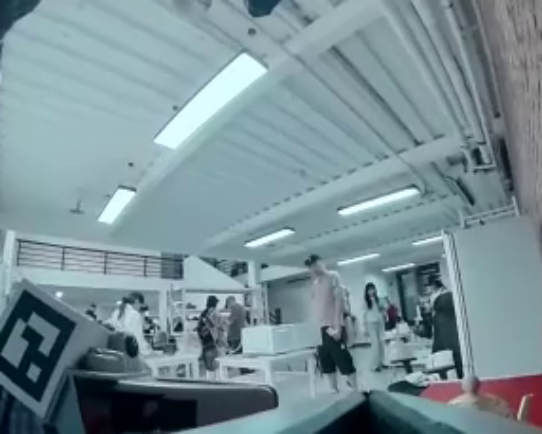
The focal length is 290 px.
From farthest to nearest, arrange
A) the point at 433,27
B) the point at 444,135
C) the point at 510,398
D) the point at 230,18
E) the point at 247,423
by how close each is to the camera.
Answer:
the point at 444,135, the point at 230,18, the point at 433,27, the point at 510,398, the point at 247,423

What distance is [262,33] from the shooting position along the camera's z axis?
1880 mm

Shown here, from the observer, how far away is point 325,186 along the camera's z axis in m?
3.880

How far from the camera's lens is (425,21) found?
128.0 centimetres

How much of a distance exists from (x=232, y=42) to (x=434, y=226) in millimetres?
3410

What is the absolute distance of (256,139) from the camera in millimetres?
3069

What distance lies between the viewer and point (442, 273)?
339.1 centimetres

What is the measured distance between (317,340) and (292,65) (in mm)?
2400

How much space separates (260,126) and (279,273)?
7.474 feet

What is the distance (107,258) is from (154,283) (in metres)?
0.931

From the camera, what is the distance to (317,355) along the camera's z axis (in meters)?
2.655

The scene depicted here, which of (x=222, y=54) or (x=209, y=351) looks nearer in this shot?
(x=222, y=54)

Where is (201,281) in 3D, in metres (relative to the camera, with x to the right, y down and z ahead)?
(-1.092, 0.969, 4.521)

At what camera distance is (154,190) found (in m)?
3.928

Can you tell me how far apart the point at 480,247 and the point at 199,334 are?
3.539m

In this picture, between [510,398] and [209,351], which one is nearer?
[510,398]

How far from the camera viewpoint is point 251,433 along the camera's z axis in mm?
71

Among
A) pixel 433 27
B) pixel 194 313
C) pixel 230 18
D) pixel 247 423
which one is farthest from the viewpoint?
pixel 194 313

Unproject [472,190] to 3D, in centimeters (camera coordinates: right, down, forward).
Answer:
(272.6, -45.1, 329.6)

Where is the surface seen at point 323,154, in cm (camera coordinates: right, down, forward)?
(57.8, -73.5, 330.4)

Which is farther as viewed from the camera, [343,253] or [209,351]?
[343,253]

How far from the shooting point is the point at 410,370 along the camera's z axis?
1905mm

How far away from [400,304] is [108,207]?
13.152ft
